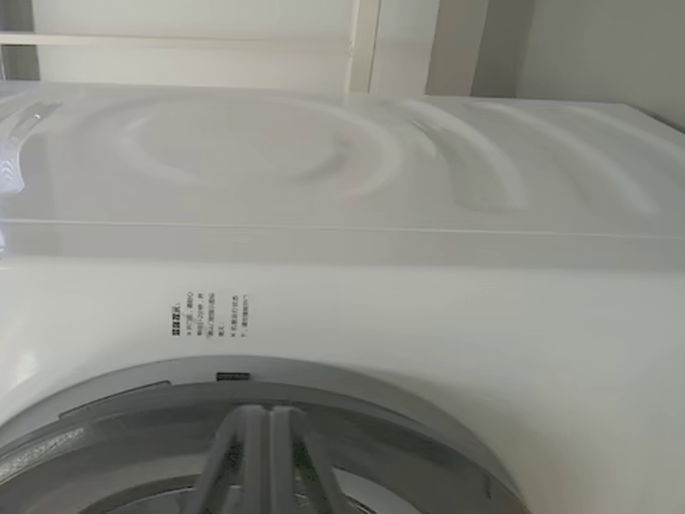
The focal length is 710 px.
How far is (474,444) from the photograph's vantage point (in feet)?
1.41

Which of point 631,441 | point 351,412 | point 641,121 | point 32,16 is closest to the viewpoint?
point 351,412

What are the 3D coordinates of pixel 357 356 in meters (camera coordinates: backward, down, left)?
(-0.420, 0.060, -0.009)

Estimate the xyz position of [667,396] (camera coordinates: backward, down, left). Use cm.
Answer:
(-46.8, 8.9, -20.3)

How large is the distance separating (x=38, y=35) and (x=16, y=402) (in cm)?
82.6

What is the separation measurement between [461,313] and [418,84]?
33.18 inches

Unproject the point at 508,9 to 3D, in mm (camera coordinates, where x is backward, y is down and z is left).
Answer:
(-1044, -341, -227)

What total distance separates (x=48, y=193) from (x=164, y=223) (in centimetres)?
8.9

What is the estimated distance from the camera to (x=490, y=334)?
1.402ft

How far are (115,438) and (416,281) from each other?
0.19 metres

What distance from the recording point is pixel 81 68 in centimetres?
109.4

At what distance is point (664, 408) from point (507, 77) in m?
0.71

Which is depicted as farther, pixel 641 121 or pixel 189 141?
pixel 641 121

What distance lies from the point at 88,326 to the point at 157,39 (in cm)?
81.3

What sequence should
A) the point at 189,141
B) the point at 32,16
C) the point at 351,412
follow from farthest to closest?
1. the point at 32,16
2. the point at 189,141
3. the point at 351,412

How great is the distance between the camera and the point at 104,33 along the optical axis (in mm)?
1082

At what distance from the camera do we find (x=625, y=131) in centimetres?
68.8

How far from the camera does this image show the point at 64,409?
1.267 feet

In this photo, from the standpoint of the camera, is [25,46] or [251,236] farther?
[25,46]

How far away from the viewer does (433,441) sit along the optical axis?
39.9 cm

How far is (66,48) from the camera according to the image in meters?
1.08

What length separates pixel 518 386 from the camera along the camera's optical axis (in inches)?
17.60

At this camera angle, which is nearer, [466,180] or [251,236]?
[251,236]
